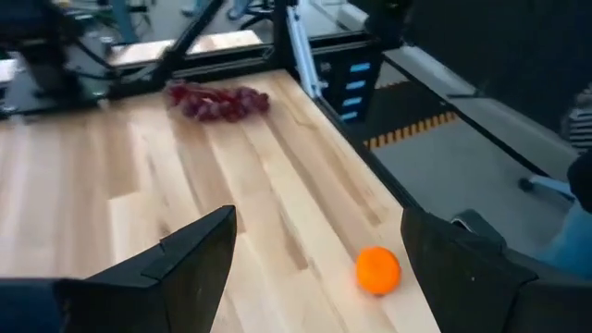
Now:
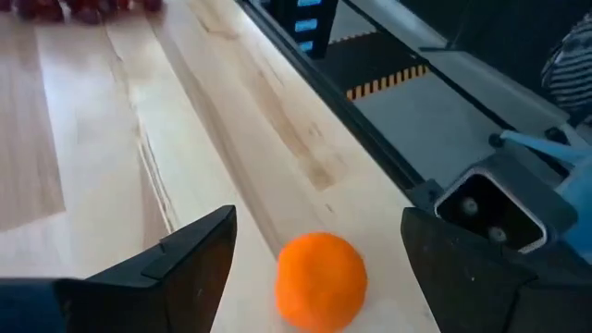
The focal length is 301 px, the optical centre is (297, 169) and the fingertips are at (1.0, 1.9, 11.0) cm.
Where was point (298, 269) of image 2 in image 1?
[367, 264]
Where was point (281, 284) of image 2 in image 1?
[358, 272]
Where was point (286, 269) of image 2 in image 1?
[360, 266]
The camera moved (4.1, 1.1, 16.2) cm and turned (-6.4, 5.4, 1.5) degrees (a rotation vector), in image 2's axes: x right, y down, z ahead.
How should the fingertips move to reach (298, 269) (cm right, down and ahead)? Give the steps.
Match in image 1: (367, 264)
Lens distortion: small
With the camera's turn undone = (367, 264) rotated by (6.4, -5.4, -1.5) degrees = (338, 225)
Parallax in y = 225 - 269 = -44 px
Pixels from centre = 225 - 169 = 56 px
Depth = (focal length * move down - pixels from centre * move ahead) / parallax = (301 * 1.1 - 56 * 16.2) / (-44) = (331.1 - 907.2) / (-44) = -576.1 / (-44) = 13.1 cm
Right of the camera = (x - centre x) * depth / focal length = (298 - 297) * 13.1 / 301 = 0.0 cm
Down from the camera = (y - centre y) * depth / focal length = (269 - 169) * 13.1 / 301 = 4.4 cm
Offset = (right, down, depth) - fingertips = (0.0, 4.4, 13.1) - (1.0, 1.9, 11.0) = (-1.0, 2.5, 2.1) cm
Would the fingertips close on that exact spot? no
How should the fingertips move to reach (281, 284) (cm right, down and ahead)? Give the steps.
Match in image 1: (358, 272)
Lens distortion: small
With the camera's turn undone = (358, 272) rotated by (6.4, -5.4, -1.5) degrees = (330, 233)
Parallax in y = 233 - 284 = -51 px
Pixels from centre = 233 - 169 = 64 px
Depth = (focal length * move down - pixels from centre * move ahead) / parallax = (301 * 1.1 - 64 * 16.2) / (-51) = (331.1 - 1036.8) / (-51) = -705.7 / (-51) = 13.8 cm
Right of the camera = (x - centre x) * depth / focal length = (281 - 297) * 13.8 / 301 = -0.7 cm
Down from the camera = (y - centre y) * depth / focal length = (284 - 169) * 13.8 / 301 = 5.3 cm
Offset = (right, down, depth) - fingertips = (-0.7, 5.3, 13.8) - (1.0, 1.9, 11.0) = (-1.7, 3.4, 2.8) cm
Would the fingertips close on that exact spot? no
